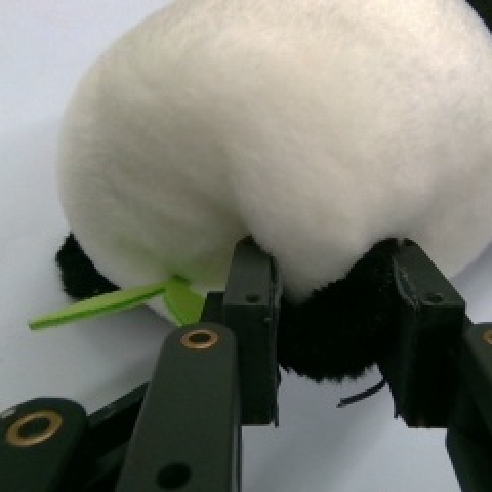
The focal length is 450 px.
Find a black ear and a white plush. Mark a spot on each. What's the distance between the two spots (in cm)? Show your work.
Black ear: at (335, 329), depth ≈ 9.0 cm
White plush: at (308, 124), depth ≈ 9.9 cm
Gap in the image plane ≈ 4.4 cm
Depth gap = 9.9 − 9.0 = 0.9 cm
Total distance = √(gap in the image plane² + depth gap²) = √(4.4² + 0.9²) = 4.5 cm
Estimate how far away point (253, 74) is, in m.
0.093
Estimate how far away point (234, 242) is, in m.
0.100
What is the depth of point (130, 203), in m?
0.102
